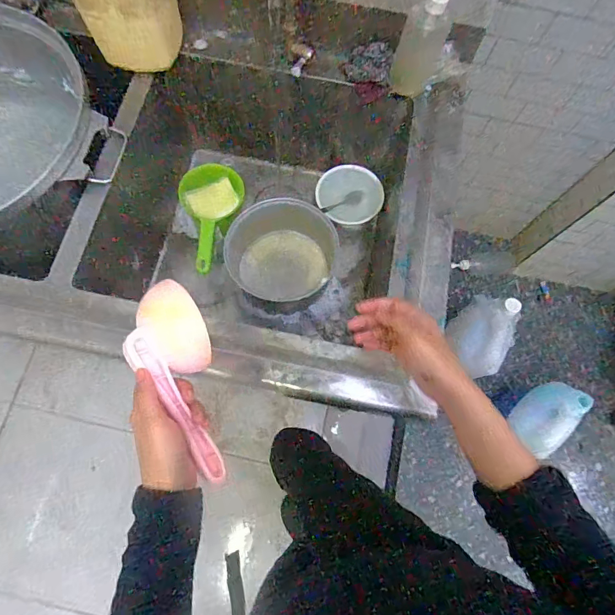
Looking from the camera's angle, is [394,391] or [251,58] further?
[251,58]

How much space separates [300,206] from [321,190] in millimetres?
109

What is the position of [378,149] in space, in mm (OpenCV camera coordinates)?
(148, -331, 870)

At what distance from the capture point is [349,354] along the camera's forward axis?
24.08 inches

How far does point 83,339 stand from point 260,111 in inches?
23.31

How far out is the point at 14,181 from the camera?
875mm

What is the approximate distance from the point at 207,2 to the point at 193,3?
26 mm

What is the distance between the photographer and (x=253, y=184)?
995 millimetres

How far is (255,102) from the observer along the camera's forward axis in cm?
88.9

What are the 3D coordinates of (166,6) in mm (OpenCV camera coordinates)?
(-240, -513, 708)

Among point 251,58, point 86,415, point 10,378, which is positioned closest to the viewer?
point 10,378

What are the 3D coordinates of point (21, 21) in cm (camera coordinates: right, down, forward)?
(-55.1, -55.1, 80.3)

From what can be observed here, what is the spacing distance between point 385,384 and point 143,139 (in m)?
0.704

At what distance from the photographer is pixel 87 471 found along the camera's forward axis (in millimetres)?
638

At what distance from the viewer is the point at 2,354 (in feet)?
1.904

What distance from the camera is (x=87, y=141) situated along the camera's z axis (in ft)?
2.271

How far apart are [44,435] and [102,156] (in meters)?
0.451

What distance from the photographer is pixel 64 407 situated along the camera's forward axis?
629 mm

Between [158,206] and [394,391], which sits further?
[158,206]

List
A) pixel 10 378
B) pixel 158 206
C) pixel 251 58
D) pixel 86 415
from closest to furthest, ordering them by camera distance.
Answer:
pixel 10 378, pixel 86 415, pixel 251 58, pixel 158 206

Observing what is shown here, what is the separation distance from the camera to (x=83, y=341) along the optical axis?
25.91 inches

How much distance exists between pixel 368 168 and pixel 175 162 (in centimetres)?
43.0

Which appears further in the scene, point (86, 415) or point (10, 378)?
point (86, 415)
